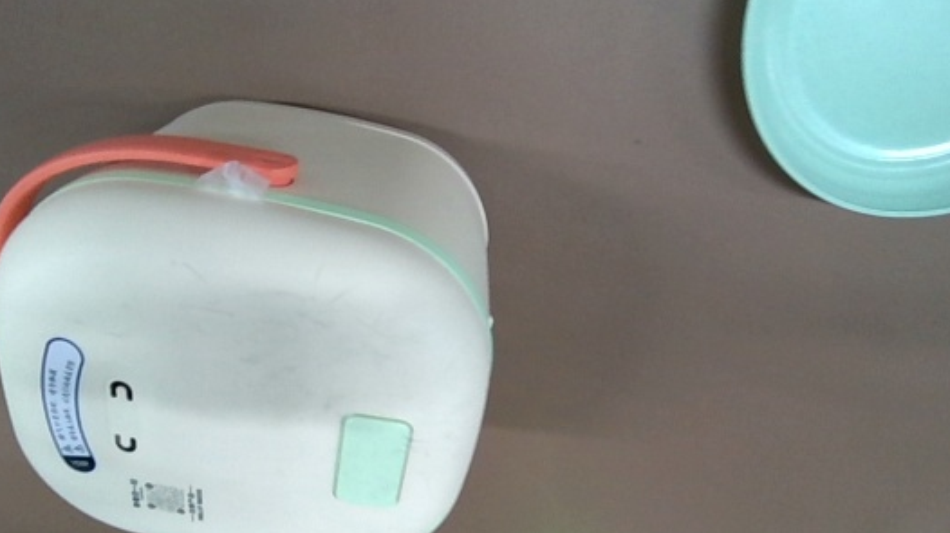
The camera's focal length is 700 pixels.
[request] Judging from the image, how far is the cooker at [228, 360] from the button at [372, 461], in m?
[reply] 0.065 meters
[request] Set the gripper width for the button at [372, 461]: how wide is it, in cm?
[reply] 2.6 centimeters
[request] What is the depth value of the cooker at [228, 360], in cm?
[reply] 24.2 centimeters
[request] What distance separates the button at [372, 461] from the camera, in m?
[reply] 0.263 meters
